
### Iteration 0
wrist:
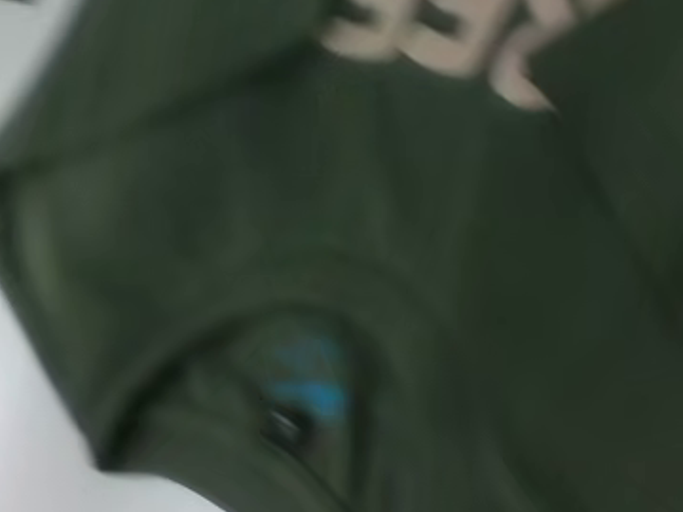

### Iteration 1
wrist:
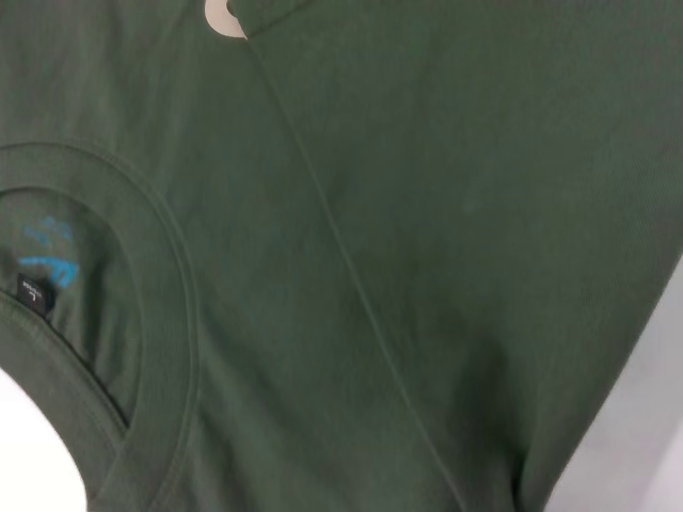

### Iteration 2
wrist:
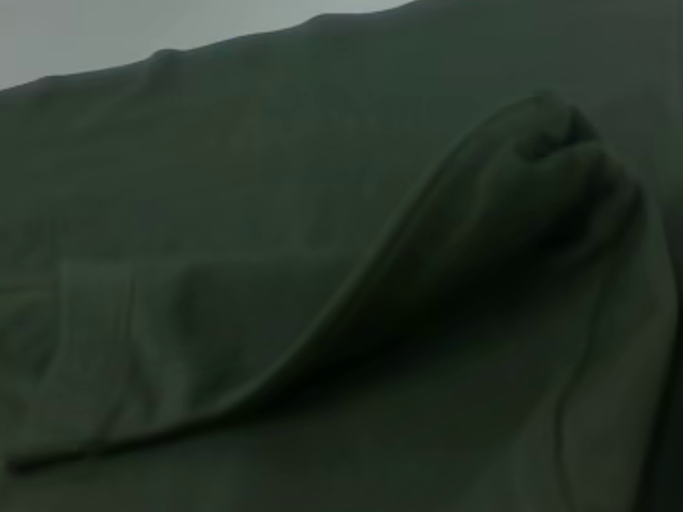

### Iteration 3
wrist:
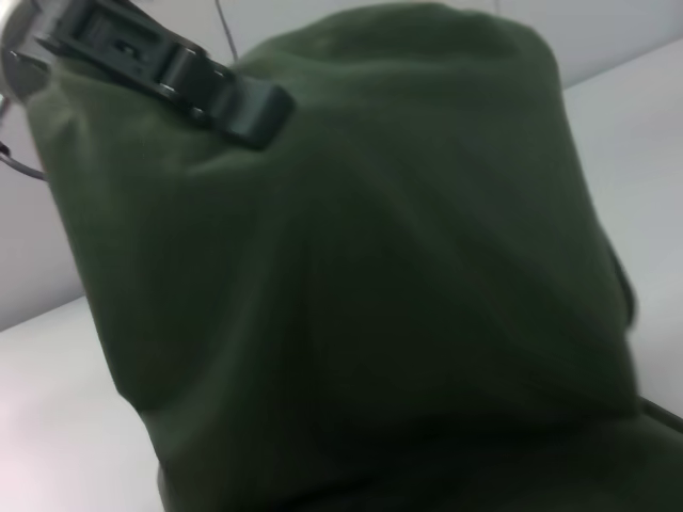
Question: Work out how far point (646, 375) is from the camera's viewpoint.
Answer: 344 millimeters

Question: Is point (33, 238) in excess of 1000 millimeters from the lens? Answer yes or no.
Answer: No

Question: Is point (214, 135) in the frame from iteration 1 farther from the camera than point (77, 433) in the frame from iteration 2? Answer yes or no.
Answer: No

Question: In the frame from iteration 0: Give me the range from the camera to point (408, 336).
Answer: 361 millimeters

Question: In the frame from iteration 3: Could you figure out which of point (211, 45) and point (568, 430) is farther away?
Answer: Point (211, 45)

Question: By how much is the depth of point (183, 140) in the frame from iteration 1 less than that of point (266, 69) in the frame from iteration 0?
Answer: 161 millimeters

